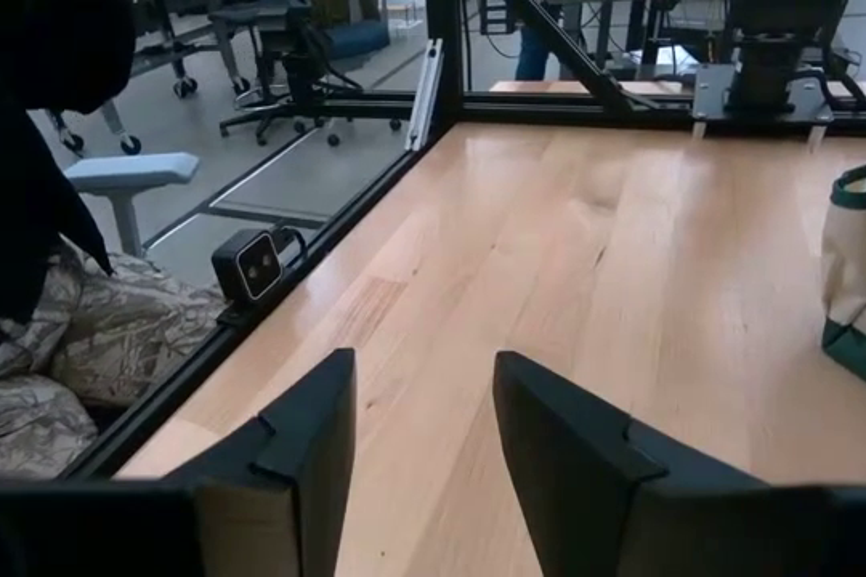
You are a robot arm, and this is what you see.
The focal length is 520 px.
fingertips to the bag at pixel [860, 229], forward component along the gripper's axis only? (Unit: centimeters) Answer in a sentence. To be level with the bag at pixel [860, 229], the gripper must still advance 17.2 centimeters.
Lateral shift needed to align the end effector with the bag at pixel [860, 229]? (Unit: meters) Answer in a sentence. The off-center distance of the bag at pixel [860, 229] from the gripper centerline is 0.242 meters to the right.
